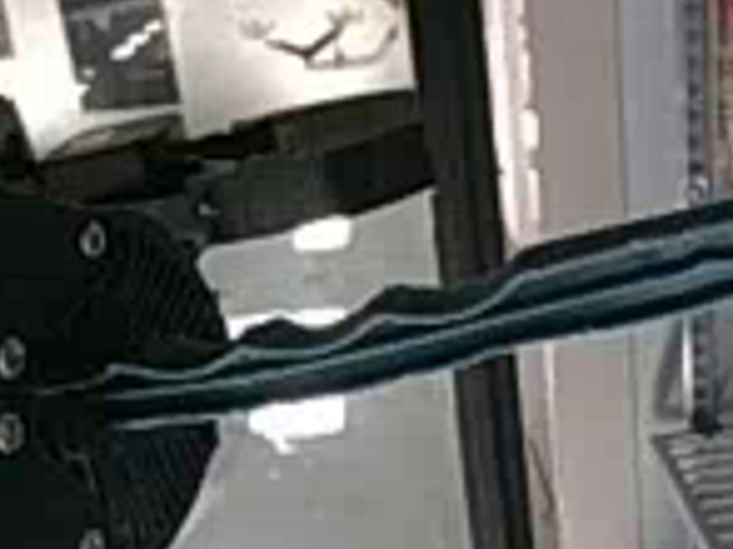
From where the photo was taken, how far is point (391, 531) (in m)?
0.878

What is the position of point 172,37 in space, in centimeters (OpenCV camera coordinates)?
(-12.2, -15.3, 76.5)

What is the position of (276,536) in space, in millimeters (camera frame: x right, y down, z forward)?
(-70, 213, 884)

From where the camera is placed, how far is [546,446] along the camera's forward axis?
0.822 meters

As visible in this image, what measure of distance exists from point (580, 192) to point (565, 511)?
0.904ft

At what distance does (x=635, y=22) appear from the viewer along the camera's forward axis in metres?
0.647

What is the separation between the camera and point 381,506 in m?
0.871

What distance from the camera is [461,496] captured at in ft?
2.818

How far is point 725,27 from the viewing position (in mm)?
635

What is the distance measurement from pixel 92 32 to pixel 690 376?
466mm

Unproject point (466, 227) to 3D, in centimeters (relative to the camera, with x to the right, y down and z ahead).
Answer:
(6.9, -3.1, 73.3)

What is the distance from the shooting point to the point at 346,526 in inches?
34.54

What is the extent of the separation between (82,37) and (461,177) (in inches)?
10.37

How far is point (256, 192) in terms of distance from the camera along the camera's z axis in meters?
0.424

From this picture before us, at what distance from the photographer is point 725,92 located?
651 millimetres
